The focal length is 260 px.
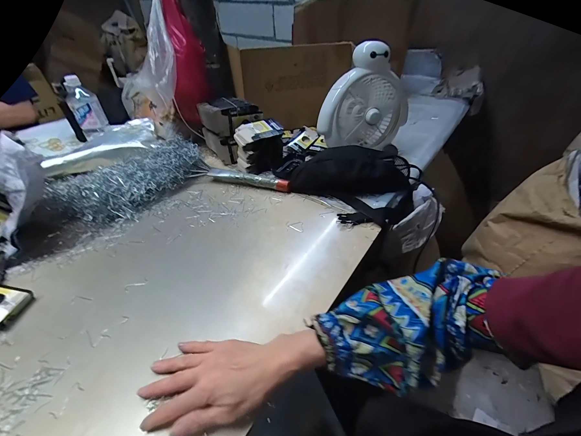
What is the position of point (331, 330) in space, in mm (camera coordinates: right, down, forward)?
(48, 131, 297)

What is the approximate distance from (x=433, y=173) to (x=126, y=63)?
2574mm

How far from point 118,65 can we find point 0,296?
250.3 centimetres

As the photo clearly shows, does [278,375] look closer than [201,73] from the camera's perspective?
Yes

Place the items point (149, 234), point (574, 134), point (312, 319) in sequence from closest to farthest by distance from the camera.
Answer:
point (312, 319) < point (149, 234) < point (574, 134)

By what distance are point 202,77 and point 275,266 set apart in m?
0.550

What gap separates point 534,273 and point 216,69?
106.3 cm

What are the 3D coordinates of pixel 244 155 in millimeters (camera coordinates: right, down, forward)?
(-118, -161, 654)

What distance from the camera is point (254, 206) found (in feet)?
1.889

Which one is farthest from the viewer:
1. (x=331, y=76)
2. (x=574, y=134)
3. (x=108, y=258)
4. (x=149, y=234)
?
(x=574, y=134)

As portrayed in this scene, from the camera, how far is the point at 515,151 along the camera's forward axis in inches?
56.68

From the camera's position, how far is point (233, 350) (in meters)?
0.316

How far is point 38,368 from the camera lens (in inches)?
12.87

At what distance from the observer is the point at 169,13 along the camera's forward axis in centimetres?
60.3

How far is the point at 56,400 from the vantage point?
0.990ft

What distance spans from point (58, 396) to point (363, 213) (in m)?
0.539

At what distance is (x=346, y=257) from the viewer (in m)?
0.455

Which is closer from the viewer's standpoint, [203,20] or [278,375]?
[278,375]

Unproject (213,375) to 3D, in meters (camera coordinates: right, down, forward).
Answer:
(-0.085, 0.175, 0.282)

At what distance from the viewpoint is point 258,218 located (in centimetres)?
54.6

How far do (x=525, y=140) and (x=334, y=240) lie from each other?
155.9 centimetres

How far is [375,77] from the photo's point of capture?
62.7 cm

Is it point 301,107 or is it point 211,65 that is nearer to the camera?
point 211,65
